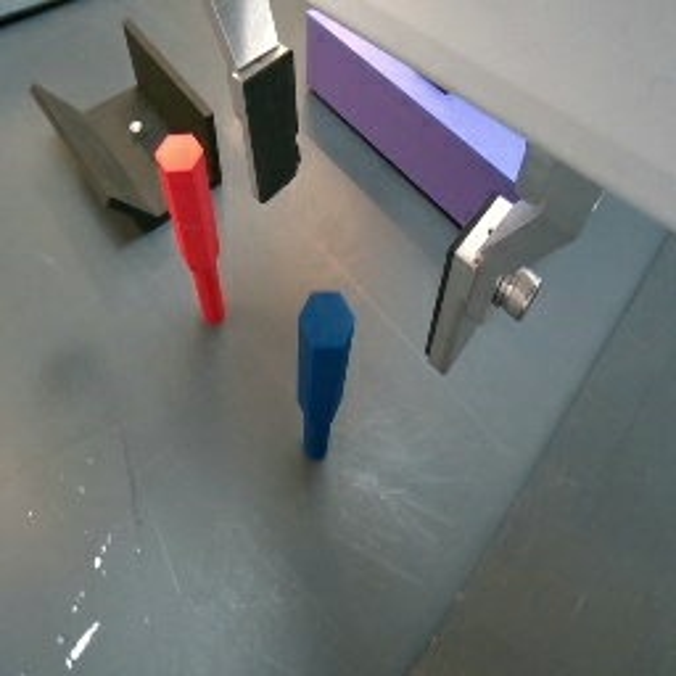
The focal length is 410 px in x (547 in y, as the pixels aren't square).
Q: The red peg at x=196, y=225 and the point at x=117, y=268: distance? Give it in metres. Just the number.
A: 0.11
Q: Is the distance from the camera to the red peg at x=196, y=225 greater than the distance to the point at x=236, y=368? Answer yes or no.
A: No
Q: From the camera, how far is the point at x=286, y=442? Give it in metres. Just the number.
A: 0.25
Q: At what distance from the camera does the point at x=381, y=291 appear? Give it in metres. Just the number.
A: 0.30
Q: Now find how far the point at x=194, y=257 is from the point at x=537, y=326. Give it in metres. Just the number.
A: 0.24
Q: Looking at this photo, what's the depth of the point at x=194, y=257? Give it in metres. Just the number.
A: 0.23
